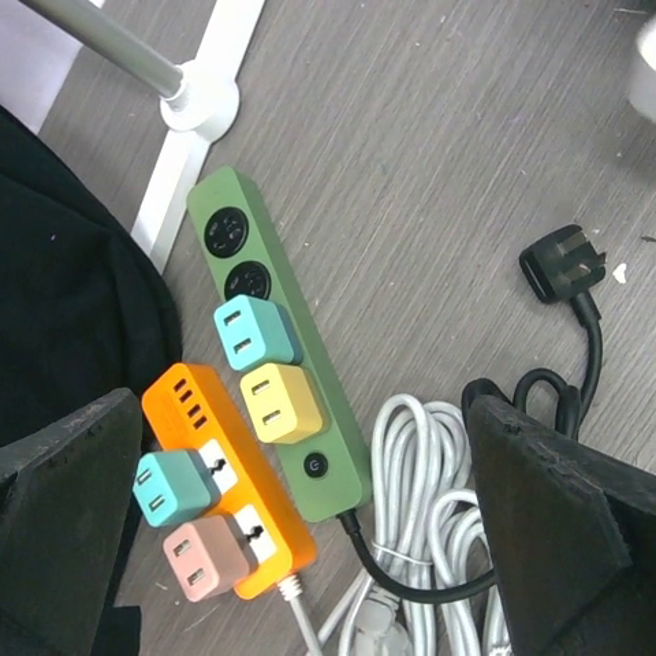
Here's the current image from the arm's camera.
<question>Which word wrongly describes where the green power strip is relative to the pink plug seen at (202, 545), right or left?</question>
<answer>Left.</answer>
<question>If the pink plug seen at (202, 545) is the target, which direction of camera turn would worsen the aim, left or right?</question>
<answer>Right.</answer>
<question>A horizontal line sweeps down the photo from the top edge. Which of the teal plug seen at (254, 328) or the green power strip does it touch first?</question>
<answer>The teal plug.</answer>
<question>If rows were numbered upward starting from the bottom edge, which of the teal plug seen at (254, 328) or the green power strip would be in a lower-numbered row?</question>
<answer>The green power strip.</answer>
